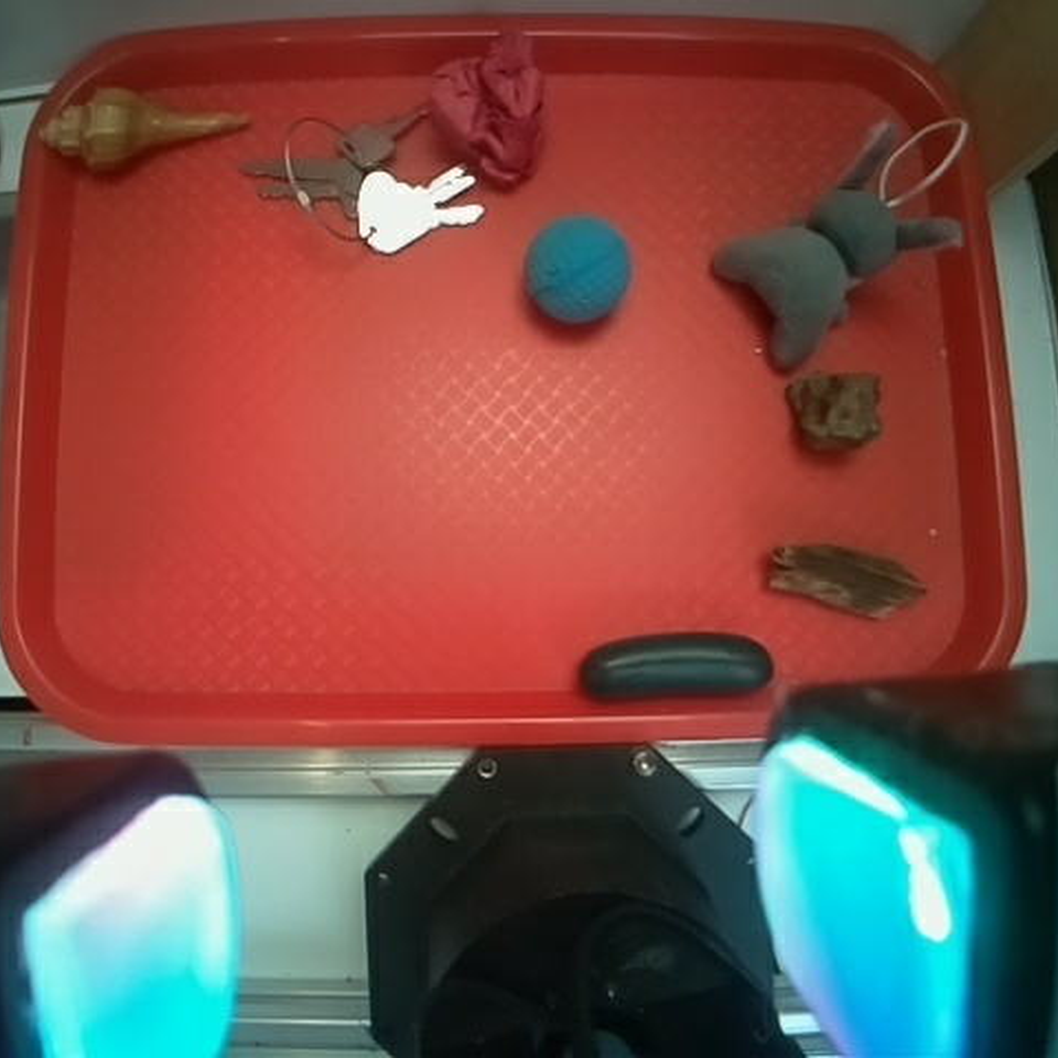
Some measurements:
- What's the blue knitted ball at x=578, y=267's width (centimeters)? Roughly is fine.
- about 4 cm
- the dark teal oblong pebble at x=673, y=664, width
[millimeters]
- about 23 mm
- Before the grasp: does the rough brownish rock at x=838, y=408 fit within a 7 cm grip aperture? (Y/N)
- Y
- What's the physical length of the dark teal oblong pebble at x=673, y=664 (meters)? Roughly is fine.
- about 0.07 m
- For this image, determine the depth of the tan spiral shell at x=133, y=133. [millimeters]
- about 292 mm
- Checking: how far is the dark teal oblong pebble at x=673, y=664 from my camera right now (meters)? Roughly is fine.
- about 0.27 m
